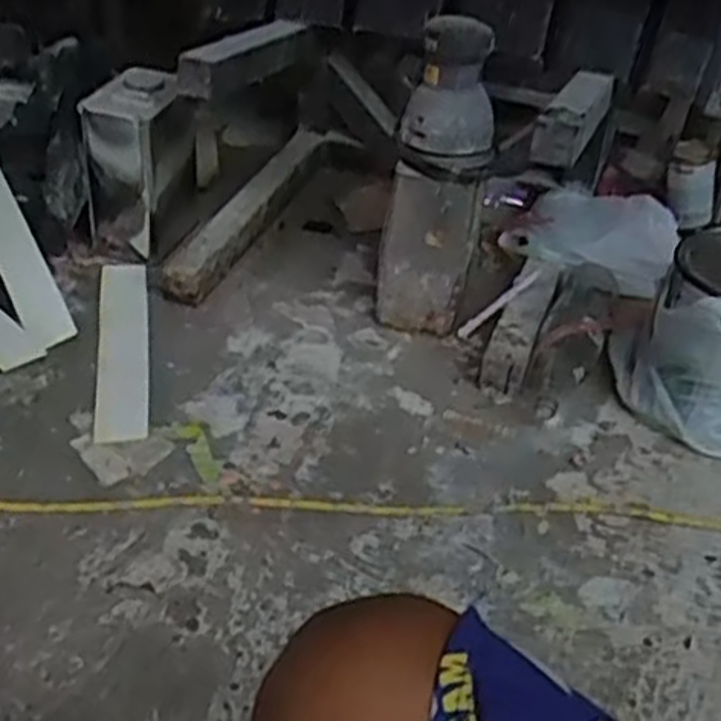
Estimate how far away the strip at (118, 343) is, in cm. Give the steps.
Edges: (127, 263), (120, 442)
Real span ~ 23.3 cm
Span in the image = sqrt((127 - 120)**2 + (442 - 263)**2) = 179 px
Focal length ~ 960 px
Distance = focal length * real span / span in the image = 960 * 23.3 / 179 = 125.0 cm
